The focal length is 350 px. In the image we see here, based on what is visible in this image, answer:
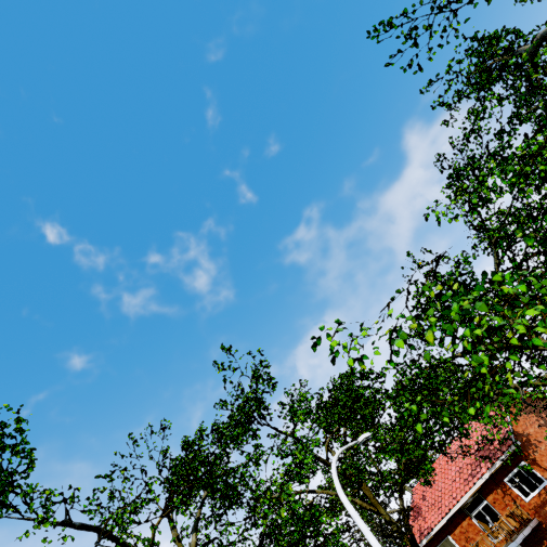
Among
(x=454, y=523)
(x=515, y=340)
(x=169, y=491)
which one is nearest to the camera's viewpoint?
(x=515, y=340)

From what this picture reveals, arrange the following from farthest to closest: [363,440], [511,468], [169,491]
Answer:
[511,468] → [169,491] → [363,440]

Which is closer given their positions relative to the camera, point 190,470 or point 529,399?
point 190,470

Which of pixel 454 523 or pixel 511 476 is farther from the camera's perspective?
pixel 454 523

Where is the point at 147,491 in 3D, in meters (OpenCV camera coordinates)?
(-3.73, 6.42, 9.76)

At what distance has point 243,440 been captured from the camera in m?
14.4

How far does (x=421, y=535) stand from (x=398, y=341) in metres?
30.8

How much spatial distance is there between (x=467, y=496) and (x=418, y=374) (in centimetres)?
1784

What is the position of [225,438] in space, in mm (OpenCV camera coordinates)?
(-1897, 6373, 13049)

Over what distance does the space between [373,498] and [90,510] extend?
48.8ft

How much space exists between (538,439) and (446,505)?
7.66m

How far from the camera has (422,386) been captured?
1160 cm

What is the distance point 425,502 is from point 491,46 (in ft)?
103

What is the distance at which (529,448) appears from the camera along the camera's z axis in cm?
2184

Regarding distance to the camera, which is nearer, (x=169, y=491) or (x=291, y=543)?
(x=291, y=543)

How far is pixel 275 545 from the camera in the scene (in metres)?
14.1

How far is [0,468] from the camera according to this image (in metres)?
8.60

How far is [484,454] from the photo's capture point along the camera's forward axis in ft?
77.1

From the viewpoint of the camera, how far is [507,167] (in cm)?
752

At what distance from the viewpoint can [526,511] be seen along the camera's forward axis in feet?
70.2

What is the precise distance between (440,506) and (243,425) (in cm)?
2129

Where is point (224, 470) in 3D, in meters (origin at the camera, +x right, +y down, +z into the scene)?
(-2.05, 8.07, 13.78)

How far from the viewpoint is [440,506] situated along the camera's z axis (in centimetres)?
2577
